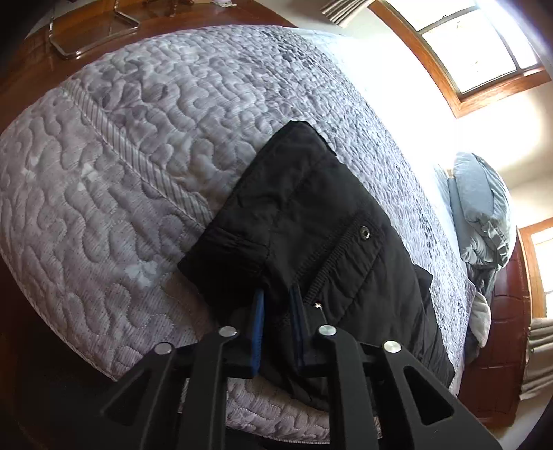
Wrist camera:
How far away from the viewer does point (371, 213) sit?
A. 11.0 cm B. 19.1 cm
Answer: B.
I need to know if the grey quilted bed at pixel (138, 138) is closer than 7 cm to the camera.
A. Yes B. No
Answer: B.
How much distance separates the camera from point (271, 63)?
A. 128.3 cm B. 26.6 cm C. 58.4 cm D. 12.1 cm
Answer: B.
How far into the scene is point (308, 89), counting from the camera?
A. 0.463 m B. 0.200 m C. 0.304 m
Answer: C.
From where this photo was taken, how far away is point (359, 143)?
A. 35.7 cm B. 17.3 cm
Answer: A.
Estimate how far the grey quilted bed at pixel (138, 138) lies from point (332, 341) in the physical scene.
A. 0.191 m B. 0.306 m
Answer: A.
